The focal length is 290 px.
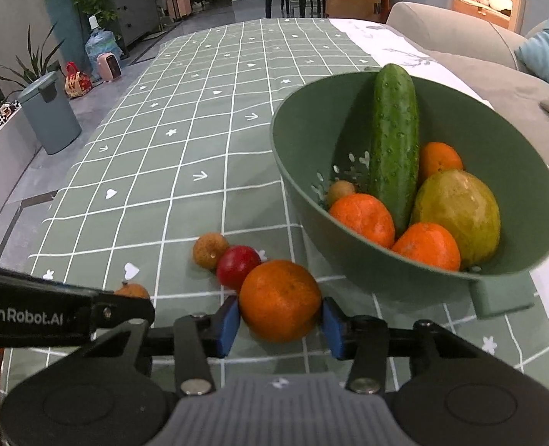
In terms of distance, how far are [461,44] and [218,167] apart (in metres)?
0.778

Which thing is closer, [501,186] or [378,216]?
[378,216]

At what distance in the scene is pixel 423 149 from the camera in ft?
0.688

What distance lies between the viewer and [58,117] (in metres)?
1.071

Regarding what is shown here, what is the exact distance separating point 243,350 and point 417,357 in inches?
4.37

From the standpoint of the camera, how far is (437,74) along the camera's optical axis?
408 millimetres

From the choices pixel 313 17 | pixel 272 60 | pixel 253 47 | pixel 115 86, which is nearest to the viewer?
pixel 272 60

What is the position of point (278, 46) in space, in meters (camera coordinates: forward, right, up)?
(0.503, 0.007, 0.357)

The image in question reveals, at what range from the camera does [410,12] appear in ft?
2.015

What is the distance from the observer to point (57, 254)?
21.6cm

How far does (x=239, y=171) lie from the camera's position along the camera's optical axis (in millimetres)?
257

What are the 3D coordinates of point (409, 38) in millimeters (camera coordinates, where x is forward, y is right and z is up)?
(638, 382, 537)

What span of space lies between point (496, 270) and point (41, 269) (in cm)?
36.6

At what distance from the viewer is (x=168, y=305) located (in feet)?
0.594

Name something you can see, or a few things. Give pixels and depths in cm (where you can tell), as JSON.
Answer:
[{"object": "orange", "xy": [280, 300], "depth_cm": 12.5}, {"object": "red fruit", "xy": [238, 267], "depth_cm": 17.2}, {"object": "green bowl", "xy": [516, 268]}, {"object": "green checked tablecloth", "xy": [170, 161], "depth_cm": 28.1}]

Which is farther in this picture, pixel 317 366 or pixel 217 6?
pixel 217 6

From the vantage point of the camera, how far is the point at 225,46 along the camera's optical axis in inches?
21.22

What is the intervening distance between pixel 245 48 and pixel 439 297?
1.898 ft
